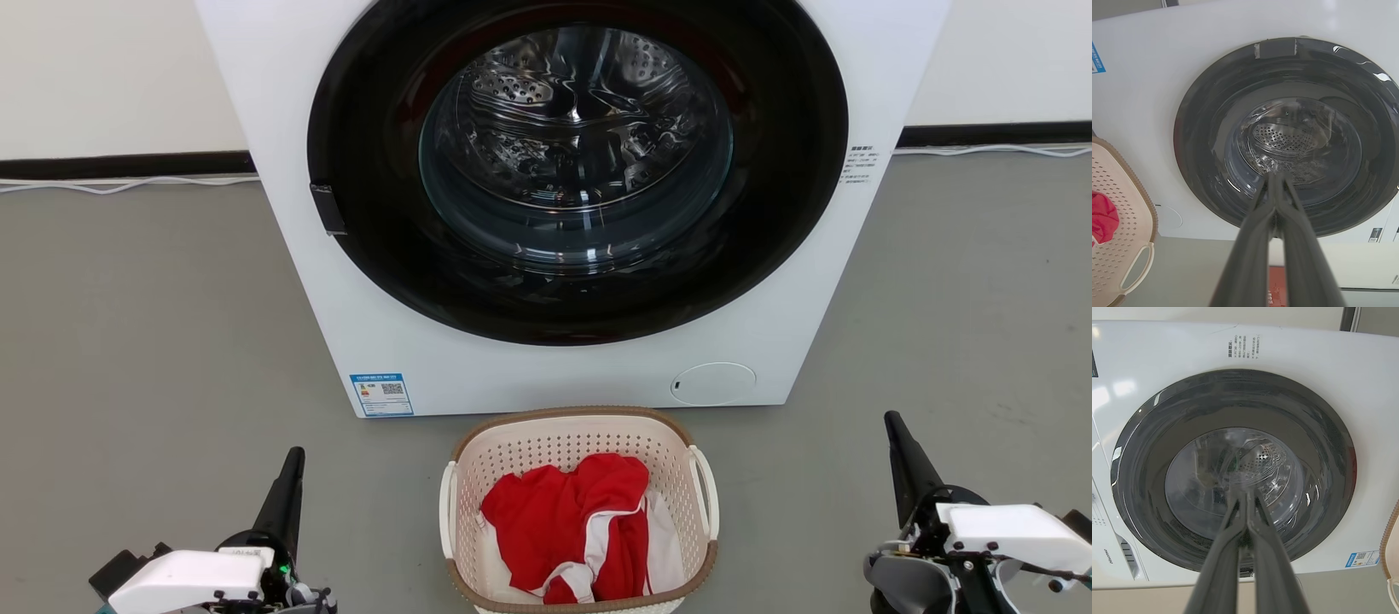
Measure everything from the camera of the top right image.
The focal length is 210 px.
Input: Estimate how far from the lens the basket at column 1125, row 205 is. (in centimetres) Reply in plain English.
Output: From the viewpoint of this photo, the basket at column 1125, row 205 is 50.8 centimetres away.
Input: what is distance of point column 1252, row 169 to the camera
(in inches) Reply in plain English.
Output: Point column 1252, row 169 appears at a camera distance of 20.6 inches.
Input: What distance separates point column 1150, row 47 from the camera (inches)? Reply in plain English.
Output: The distance between the lens and point column 1150, row 47 is 14.7 inches.
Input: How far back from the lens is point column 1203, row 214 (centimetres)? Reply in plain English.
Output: The range from the camera to point column 1203, row 214 is 60.6 centimetres.
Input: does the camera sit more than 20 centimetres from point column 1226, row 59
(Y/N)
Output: Y.
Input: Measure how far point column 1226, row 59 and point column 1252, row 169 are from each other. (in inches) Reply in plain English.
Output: Straight-line distance, point column 1226, row 59 to point column 1252, row 169: 10.8 inches.
